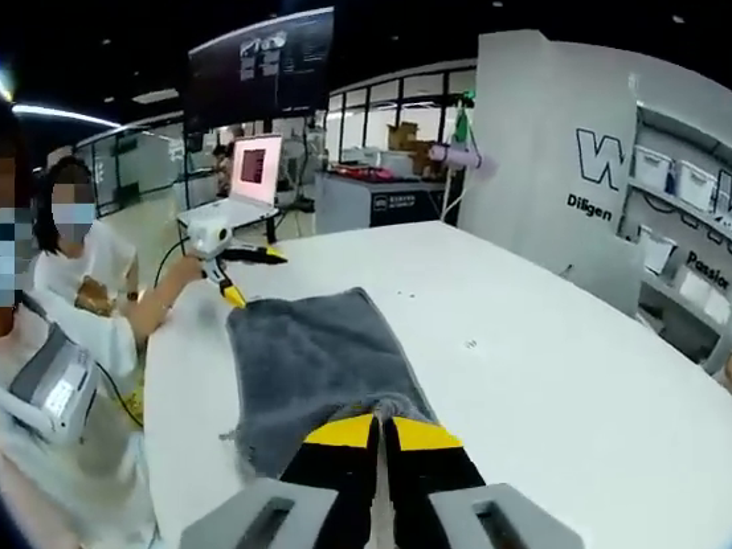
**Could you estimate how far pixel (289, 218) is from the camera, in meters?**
~4.042 meters

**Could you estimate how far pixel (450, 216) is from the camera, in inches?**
~119.2 inches

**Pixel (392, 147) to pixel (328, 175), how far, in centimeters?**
~76.6 centimeters

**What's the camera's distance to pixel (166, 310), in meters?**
~0.496 meters

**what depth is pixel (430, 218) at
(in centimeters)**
~288.1 centimeters

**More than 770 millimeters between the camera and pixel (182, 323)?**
no

